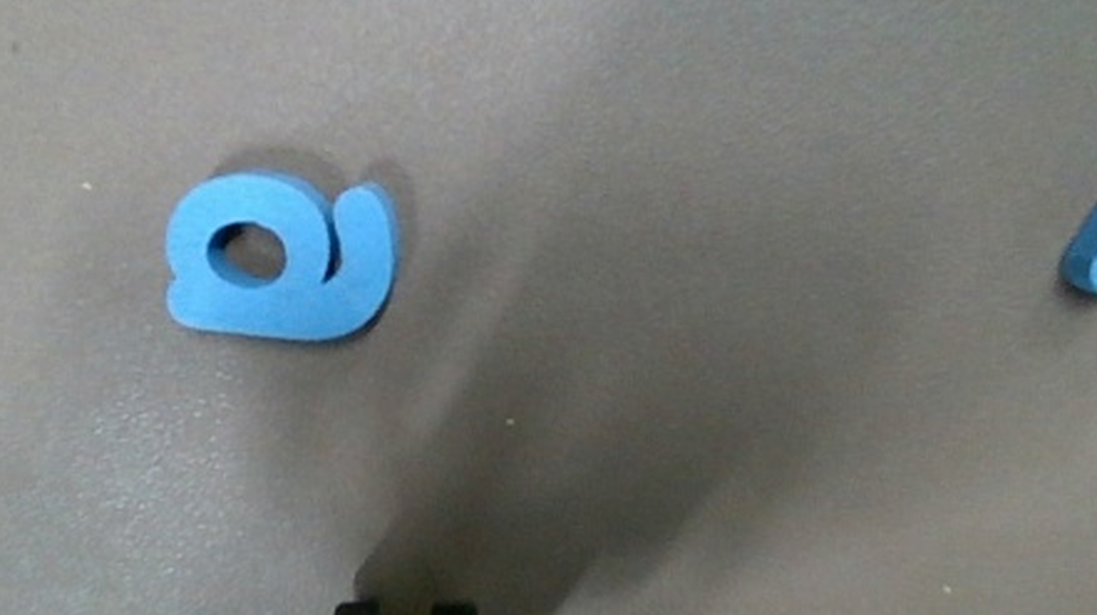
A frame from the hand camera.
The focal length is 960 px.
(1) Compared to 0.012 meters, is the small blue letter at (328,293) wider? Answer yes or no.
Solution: yes
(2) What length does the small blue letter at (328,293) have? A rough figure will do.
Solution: 0.03 meters
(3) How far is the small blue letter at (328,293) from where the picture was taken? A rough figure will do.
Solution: 0.14 meters
